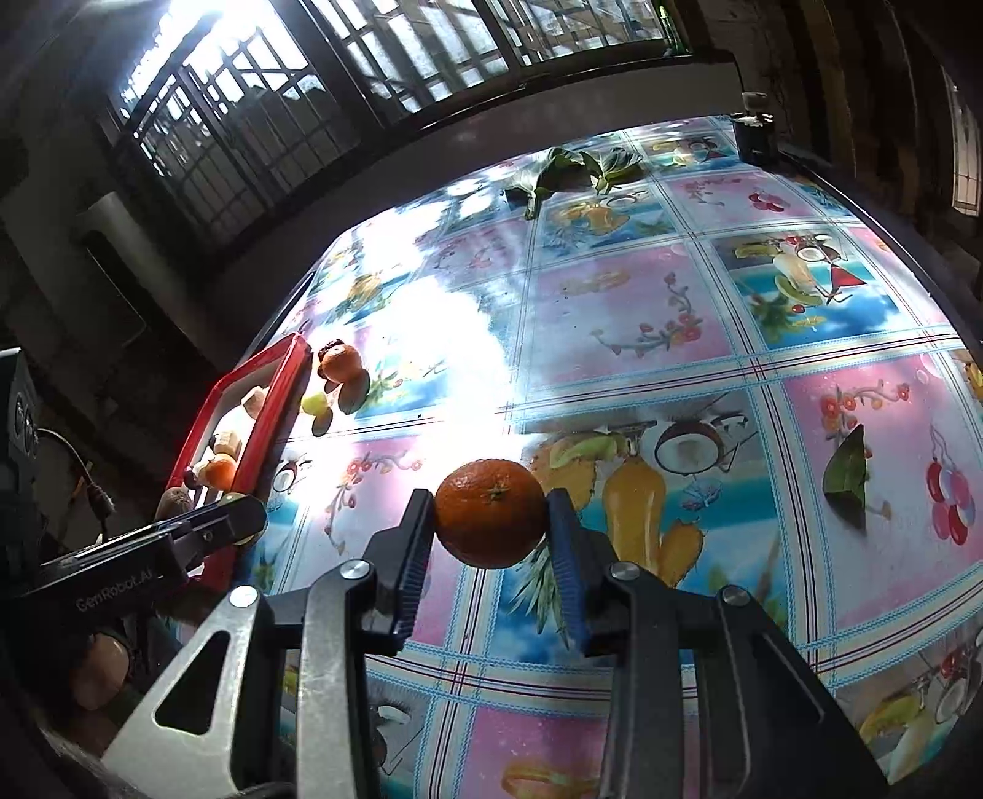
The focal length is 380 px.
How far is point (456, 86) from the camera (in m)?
1.04
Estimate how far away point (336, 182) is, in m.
1.31
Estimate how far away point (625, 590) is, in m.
0.07
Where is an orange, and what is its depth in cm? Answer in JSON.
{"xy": [491, 513], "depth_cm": 10.7}
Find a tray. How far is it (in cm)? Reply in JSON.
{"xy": [271, 406], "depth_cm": 32.4}
